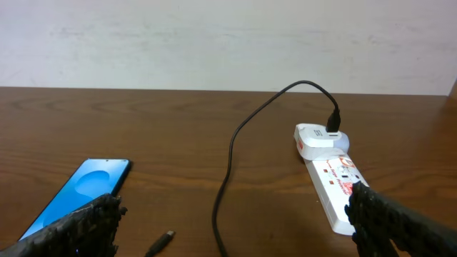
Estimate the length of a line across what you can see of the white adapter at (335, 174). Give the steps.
Physical size ≈ 6.2 cm
Opposite edges: (313, 184), (355, 166)
Size in pixels = √((355 - 313)² + (184 - 166)²) = 46 px
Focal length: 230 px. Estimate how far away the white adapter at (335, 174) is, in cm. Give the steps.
Distance from the camera = focal length · physical size / size in pixels = 230 · 6.2 / 46 = 31.0 cm
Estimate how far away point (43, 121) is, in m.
0.481
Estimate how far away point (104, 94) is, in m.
0.594
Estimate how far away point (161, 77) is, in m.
0.597
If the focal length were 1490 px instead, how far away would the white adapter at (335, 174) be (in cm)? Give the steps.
Distance from the camera = focal length · physical size / size in pixels = 1490 · 6.2 / 46 = 200.8 cm
